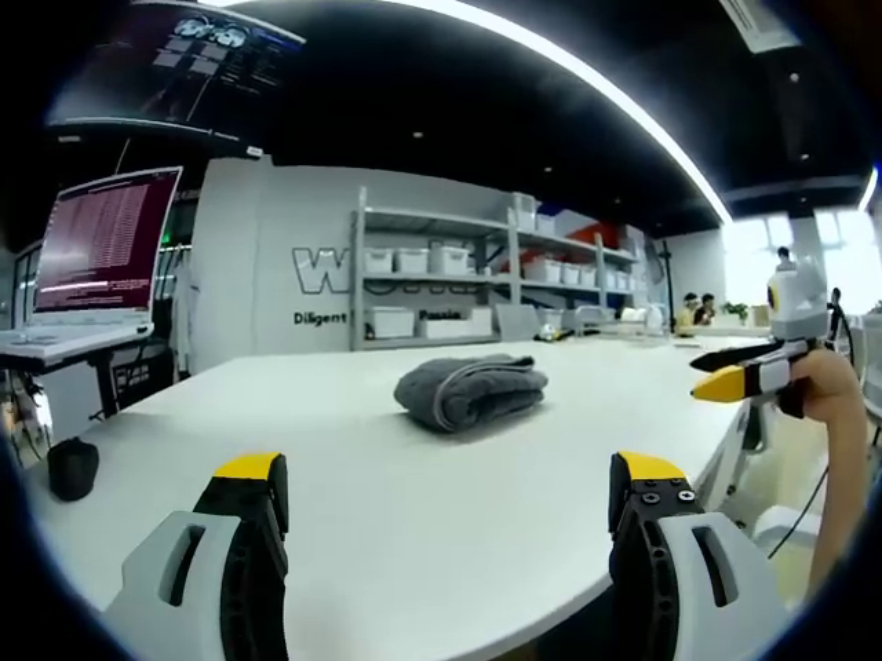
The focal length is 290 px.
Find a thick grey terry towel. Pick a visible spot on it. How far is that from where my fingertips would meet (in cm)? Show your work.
Where the fingertips would meet: at (440, 442), depth ≈ 12.4 cm
Thick grey terry towel: at (451, 393), depth ≈ 30.2 cm
Forward = object depth − fingertip depth = 30.2 − 12.4 = 17.8 cm
Right of the fingertips ≈ 0.8 cm
Down from the fingertips ≈ 1.6 cm
Total distance = √(forward² + right² + down²) = √(17.8² + 0.8² + 1.6²) = 17.9 cm
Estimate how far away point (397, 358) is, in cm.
97.5
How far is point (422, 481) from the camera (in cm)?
21.1
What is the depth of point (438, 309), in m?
3.211
